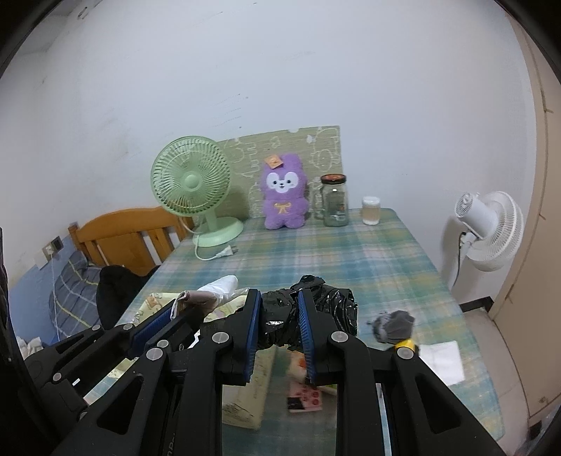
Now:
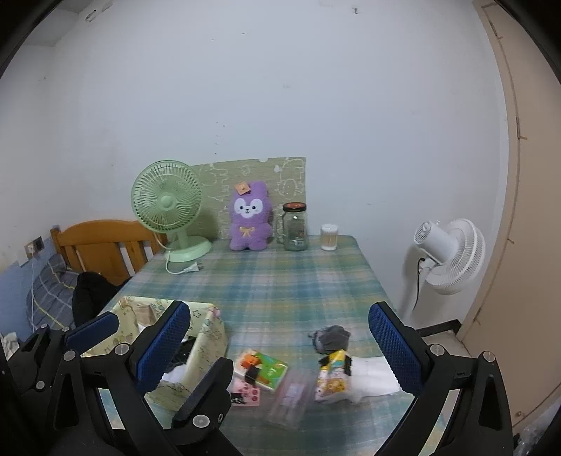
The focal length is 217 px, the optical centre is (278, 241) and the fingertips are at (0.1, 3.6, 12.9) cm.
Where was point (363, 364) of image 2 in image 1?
[429, 352]
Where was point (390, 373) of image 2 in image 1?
[455, 360]
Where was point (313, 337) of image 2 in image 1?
[374, 325]
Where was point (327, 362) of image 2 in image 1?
[394, 354]
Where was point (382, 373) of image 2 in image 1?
[449, 361]
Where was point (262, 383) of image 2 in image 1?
[323, 385]
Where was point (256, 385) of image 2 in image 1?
[316, 387]
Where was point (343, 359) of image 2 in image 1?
[413, 350]
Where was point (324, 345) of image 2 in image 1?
[388, 333]
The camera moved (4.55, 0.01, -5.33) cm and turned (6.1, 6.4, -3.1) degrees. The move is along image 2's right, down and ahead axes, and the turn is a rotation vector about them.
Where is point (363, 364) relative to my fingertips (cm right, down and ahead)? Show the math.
Same point in image 1: (429, 352)
Lens distortion: too large to triangulate
Depth by eye ≈ 26.8 cm
Right of the camera ≈ 12.6 cm
Down from the camera ≈ 18.3 cm
Offset = (right, down, depth) - fingertips = (12.6, 18.3, 26.8) - (0.1, 3.6, 12.9) = (12.5, 14.7, 13.9) cm
Between the fingers? no
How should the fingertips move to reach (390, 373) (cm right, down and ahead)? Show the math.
Same point in image 1: (455, 360)
Lens distortion: too large to triangulate
Depth by eye ≈ 24.5 cm
Right of the camera ≈ 16.5 cm
Down from the camera ≈ 19.4 cm
Offset = (right, down, depth) - fingertips = (16.5, 19.4, 24.5) - (0.1, 3.6, 12.9) = (16.4, 15.8, 11.6) cm
Between the fingers? no
